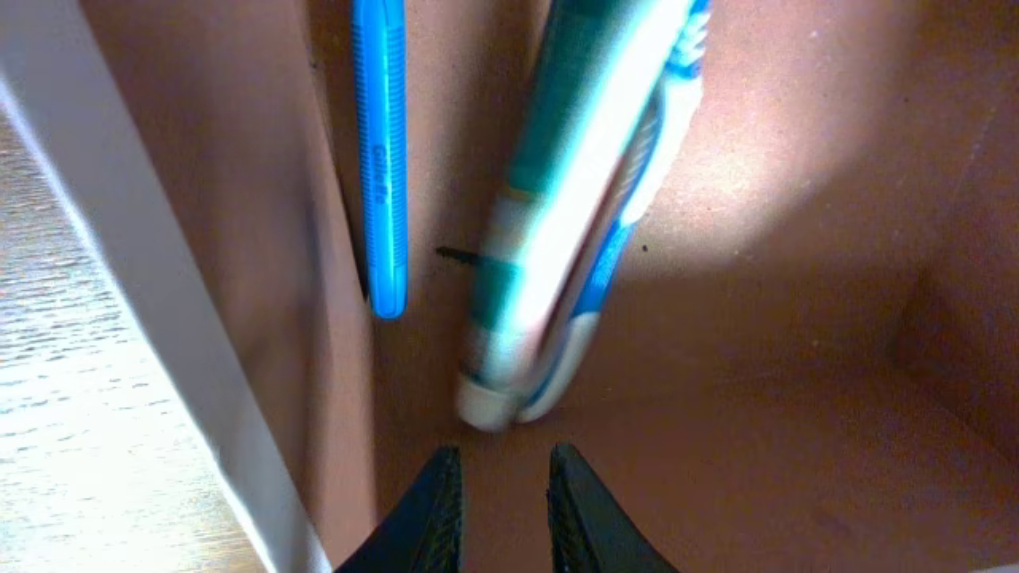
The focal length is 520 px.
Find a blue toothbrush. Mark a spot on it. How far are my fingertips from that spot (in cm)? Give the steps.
Where the fingertips would meet: at (506, 470), depth ≈ 9.5 cm
Blue toothbrush: at (376, 24), depth ≈ 10.9 cm
Forward = object depth - fingertip depth = 10.9 - 9.5 = 1.4 cm
Right of the fingertips ≈ -2.8 cm
Down from the fingertips ≈ -8.9 cm
Straight-line distance = sqrt(forward^2 + right^2 + down^2) = sqrt(1.4^2 + (-2.8)^2 + (-8.9)^2) = 9.4 cm
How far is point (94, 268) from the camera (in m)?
0.139
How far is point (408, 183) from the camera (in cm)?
13.9
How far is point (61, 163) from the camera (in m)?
0.044
